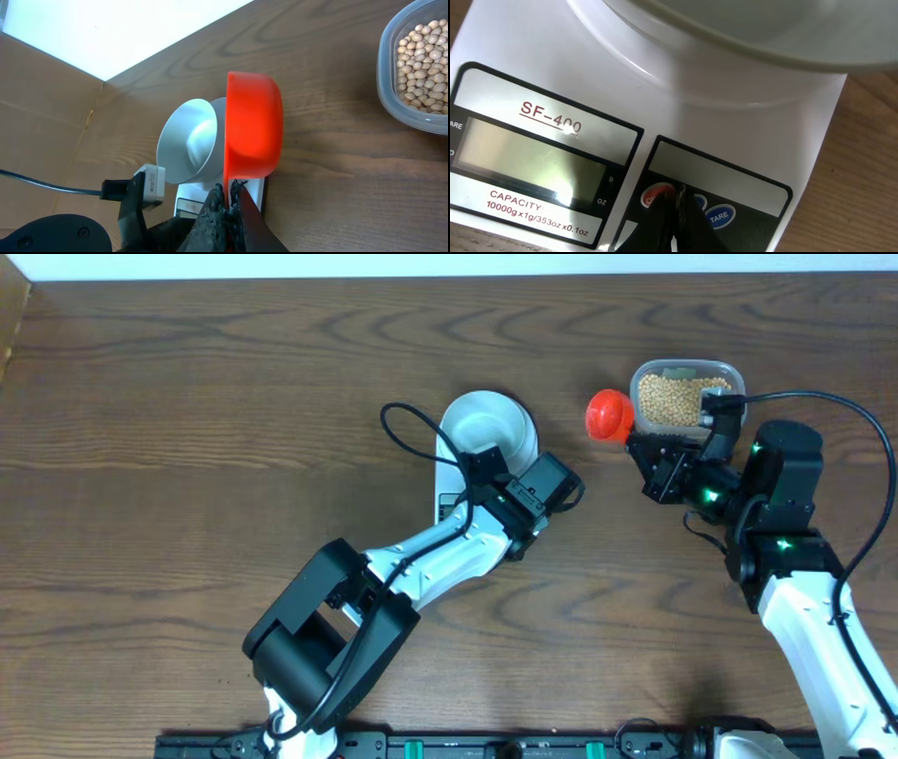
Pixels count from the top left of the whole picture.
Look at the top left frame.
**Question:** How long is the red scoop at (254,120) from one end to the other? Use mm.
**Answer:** Around 47 mm long.

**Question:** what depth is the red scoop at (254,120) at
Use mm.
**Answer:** It's about 91 mm away.

